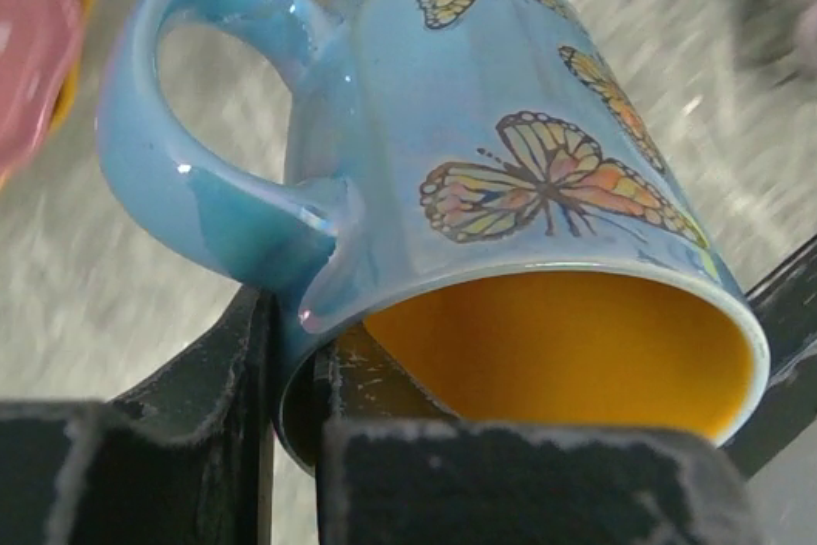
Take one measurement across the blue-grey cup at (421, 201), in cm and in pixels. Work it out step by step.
True size ≈ 9.2 cm
Edges: (133, 217), (679, 188)
Size in the image = √((679 - 133)² + (217 - 188)²) = 547 px
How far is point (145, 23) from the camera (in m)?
0.12
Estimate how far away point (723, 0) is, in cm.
39.8
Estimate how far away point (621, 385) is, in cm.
14.2
